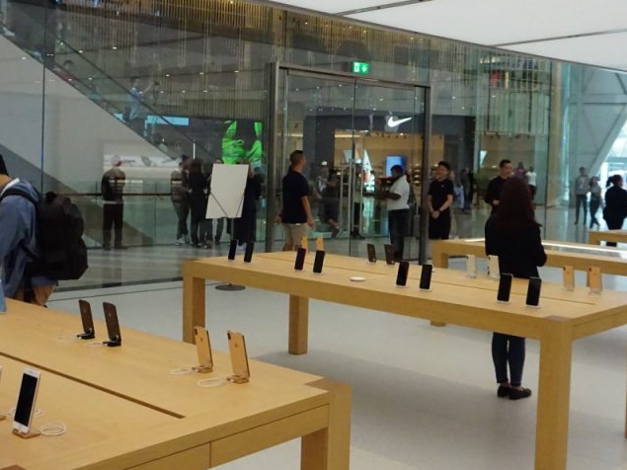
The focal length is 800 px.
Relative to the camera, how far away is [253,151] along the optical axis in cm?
985

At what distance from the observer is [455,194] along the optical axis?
12471 mm

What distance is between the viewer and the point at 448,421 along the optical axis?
4.62m

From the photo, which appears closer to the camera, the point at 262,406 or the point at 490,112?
the point at 262,406

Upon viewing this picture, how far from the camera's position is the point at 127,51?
29.2 ft

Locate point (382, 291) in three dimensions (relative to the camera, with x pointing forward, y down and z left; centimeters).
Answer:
(449, 32, -39)

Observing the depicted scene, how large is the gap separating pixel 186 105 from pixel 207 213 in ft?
5.06

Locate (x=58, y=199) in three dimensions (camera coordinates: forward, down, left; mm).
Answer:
(4251, -187, 1332)

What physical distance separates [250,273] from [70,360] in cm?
269

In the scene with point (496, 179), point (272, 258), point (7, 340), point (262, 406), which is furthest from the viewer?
point (496, 179)

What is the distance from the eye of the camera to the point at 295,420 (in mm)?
2293

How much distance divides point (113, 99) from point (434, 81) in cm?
551

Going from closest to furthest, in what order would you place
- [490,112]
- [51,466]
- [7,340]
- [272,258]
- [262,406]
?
[51,466] → [262,406] → [7,340] → [272,258] → [490,112]

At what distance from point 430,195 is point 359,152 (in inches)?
50.7

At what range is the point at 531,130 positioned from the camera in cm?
1397

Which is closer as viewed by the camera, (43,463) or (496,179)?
(43,463)

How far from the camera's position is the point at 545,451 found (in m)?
3.63

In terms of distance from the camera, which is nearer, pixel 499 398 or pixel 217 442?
pixel 217 442

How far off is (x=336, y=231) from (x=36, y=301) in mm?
6723

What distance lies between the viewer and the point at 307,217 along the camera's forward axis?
8.97 meters

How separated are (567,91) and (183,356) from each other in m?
13.3

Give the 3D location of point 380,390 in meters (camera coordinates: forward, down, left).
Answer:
(5.22, 1.00, -0.44)

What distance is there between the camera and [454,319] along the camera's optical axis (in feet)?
13.5
